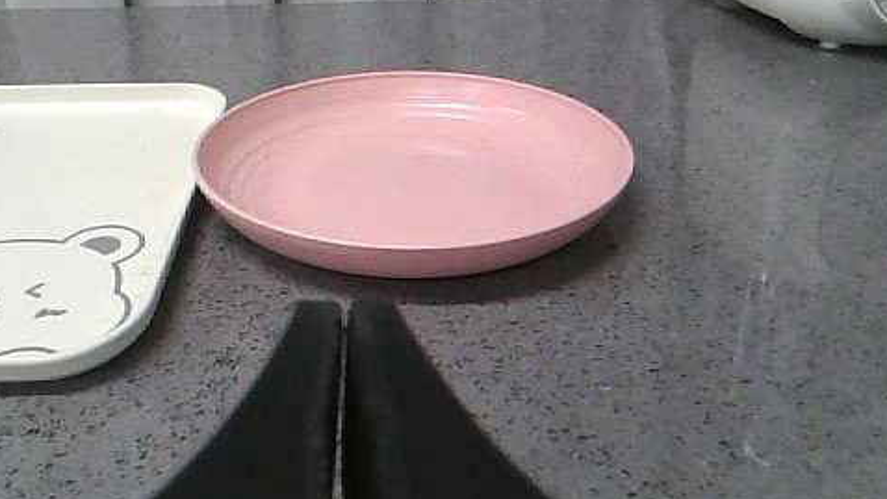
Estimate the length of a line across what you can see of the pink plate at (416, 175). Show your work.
Actual span: about 18.5 cm
Endpoints: (197, 175), (629, 175)
Span in the image = 629 - 197 = 432 px
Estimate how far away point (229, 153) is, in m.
0.444
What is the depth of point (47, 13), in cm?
76.8
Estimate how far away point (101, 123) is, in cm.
51.5
